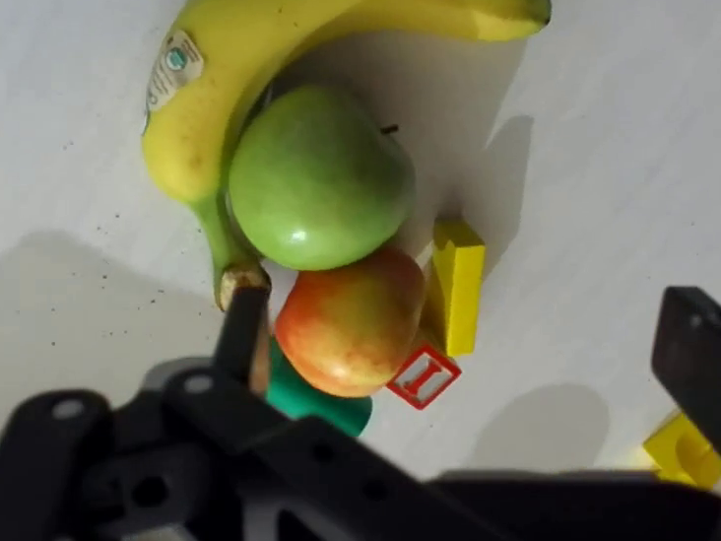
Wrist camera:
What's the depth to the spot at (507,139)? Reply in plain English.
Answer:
Roughly 340 millimetres from the viewpoint.
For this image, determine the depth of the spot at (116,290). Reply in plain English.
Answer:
It's 323 millimetres away.
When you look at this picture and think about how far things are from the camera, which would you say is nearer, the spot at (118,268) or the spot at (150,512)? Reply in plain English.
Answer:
The spot at (150,512), it seems.
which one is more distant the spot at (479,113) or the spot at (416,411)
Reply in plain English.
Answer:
I'd go with the spot at (416,411).
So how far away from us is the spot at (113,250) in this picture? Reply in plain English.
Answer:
The spot at (113,250) sits about 314 millimetres away.
